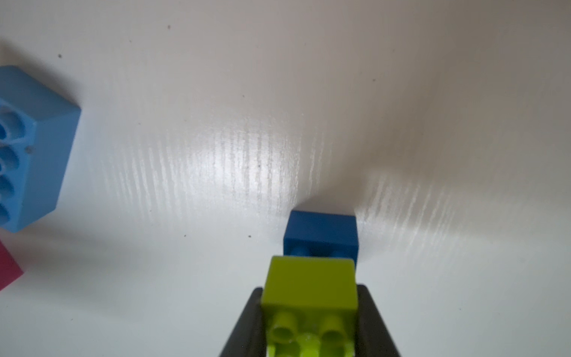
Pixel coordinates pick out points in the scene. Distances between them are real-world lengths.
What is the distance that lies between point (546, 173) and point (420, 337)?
4.19 inches

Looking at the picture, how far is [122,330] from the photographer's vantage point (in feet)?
0.586

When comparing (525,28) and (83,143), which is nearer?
(525,28)

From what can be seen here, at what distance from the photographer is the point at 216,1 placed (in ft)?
0.300

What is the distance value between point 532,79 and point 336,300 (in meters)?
0.106

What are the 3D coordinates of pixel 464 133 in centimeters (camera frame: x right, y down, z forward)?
(7.6, -1.8, 10.0)

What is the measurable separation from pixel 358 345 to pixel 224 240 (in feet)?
0.270

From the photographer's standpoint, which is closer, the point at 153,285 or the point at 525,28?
the point at 525,28

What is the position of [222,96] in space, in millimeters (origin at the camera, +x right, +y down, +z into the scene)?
(-26, -32, 106)

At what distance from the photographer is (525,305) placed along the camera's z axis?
13.0 centimetres

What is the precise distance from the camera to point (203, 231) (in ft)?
0.452

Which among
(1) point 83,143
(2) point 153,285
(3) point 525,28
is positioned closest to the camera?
(3) point 525,28

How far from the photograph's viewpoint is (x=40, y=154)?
4.49 inches

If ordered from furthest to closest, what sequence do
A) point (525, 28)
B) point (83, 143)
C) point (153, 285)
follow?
point (153, 285)
point (83, 143)
point (525, 28)

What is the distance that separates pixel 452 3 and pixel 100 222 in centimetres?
18.7

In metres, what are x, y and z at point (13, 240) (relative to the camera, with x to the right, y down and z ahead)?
(-0.154, 0.032, 0.157)

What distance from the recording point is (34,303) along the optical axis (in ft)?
0.583

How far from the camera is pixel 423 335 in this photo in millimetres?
149

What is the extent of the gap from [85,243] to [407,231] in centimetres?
17.3

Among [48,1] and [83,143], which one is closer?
[48,1]

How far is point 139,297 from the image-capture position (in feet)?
0.537

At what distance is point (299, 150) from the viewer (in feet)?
0.370

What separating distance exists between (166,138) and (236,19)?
5.8cm
